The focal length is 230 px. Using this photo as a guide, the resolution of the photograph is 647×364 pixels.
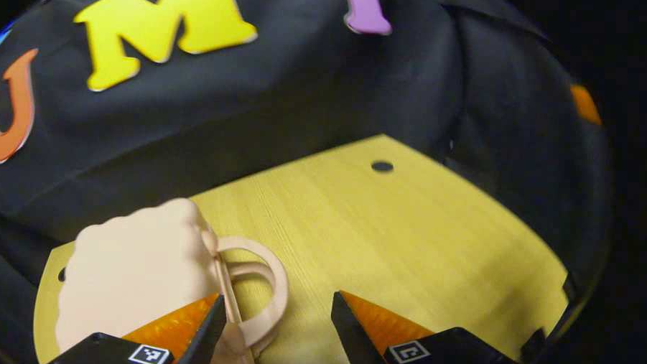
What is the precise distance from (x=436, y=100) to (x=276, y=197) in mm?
629

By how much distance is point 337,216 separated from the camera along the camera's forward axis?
0.379 m

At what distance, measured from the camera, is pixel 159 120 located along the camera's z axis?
326mm

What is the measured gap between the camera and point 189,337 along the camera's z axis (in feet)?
0.220

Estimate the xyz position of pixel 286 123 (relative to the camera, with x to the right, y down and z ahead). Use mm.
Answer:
(-76, -142, 469)

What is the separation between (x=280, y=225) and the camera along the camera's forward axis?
36.9cm

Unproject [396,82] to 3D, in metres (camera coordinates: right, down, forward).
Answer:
(0.208, -0.306, 0.548)

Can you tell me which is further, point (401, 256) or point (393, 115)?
point (393, 115)

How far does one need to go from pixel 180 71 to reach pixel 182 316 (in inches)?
16.54

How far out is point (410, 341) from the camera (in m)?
0.074

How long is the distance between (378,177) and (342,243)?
200 millimetres

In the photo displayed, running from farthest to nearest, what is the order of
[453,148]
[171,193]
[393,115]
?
[453,148] > [393,115] > [171,193]

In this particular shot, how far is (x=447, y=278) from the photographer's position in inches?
10.17

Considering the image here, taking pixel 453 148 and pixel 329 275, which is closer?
pixel 329 275

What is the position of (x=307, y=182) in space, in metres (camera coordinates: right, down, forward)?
(-0.032, 0.000, 0.470)

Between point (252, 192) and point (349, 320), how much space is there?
389 millimetres

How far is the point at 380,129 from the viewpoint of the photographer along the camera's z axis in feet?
1.998

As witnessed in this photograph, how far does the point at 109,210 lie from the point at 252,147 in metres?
0.377

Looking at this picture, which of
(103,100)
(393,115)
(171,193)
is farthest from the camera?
(393,115)

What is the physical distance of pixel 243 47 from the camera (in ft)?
1.111

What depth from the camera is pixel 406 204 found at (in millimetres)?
395

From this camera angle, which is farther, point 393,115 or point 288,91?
point 393,115

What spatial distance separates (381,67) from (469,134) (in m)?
0.435
